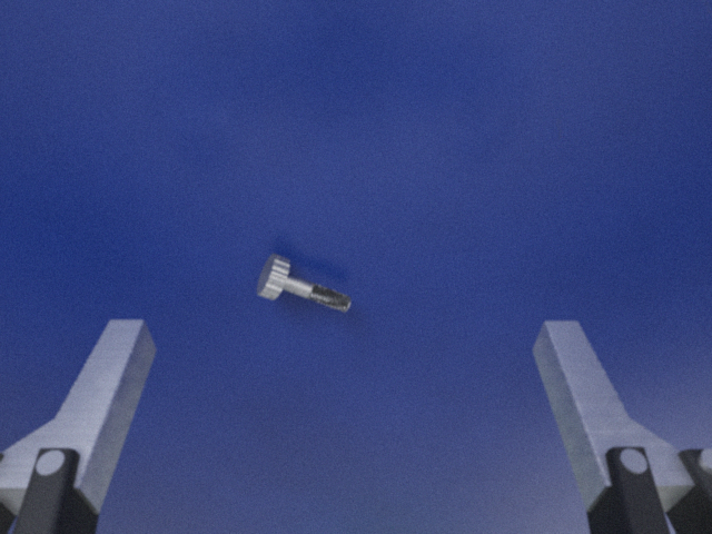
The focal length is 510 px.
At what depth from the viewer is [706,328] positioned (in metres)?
0.201

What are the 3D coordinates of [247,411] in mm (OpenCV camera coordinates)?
(-50, 66, 233)

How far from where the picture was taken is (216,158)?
0.142 metres

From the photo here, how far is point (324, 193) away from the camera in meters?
0.151

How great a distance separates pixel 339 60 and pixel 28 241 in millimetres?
115

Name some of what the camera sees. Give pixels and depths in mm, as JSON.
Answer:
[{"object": "bolt", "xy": [282, 279], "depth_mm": 159}]

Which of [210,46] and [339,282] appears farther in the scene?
[339,282]

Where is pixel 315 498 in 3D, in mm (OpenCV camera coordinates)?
(-24, 139, 303)

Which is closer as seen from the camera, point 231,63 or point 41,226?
point 231,63

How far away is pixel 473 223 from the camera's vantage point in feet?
0.527

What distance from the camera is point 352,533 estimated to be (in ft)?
1.126

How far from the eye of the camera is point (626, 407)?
24.1 centimetres

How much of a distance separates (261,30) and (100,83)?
0.044 meters

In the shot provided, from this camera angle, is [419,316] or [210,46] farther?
[419,316]

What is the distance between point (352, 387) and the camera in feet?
0.730

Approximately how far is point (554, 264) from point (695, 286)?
57 mm

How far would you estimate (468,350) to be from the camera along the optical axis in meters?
0.207

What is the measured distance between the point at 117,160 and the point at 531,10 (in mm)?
114
